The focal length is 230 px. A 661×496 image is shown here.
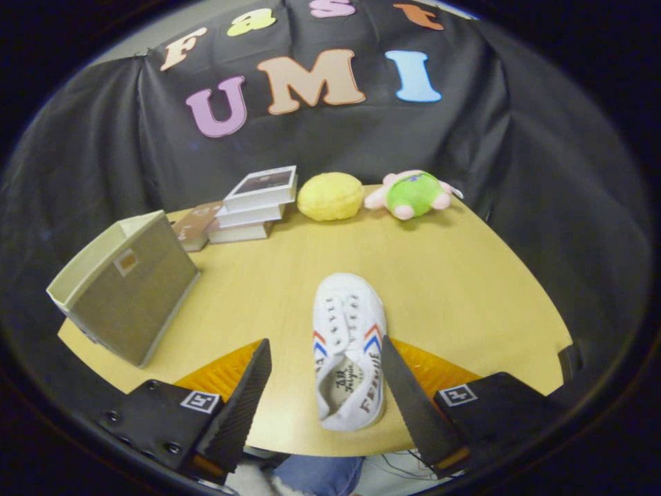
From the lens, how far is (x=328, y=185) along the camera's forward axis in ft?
1.773

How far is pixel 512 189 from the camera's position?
740 mm

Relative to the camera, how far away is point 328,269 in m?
0.422

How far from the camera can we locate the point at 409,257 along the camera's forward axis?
16.30 inches

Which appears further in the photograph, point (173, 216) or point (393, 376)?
point (173, 216)

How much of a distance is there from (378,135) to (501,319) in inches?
33.59

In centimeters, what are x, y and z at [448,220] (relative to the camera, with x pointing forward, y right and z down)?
(52.2, 30.3, -8.5)

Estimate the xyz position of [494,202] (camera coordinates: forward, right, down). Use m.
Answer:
(0.861, 0.785, -0.258)

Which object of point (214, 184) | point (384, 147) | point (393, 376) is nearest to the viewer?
point (393, 376)

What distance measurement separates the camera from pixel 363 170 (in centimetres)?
91.1

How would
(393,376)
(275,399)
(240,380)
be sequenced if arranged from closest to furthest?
(240,380), (393,376), (275,399)

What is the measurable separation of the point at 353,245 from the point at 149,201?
117.0 centimetres

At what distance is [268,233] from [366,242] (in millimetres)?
254

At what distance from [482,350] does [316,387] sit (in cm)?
21.8

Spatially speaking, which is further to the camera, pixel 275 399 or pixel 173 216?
pixel 173 216

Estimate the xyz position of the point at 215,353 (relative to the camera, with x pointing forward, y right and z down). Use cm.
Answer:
(27.6, -17.6, 18.2)

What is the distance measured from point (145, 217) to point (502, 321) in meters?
0.672

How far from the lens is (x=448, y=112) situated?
664 mm

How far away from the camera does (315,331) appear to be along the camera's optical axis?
0.261 m

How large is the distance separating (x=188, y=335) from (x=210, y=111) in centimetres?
106.2

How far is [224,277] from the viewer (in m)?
0.438

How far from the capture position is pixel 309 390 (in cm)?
21.8

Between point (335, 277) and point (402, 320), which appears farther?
point (335, 277)
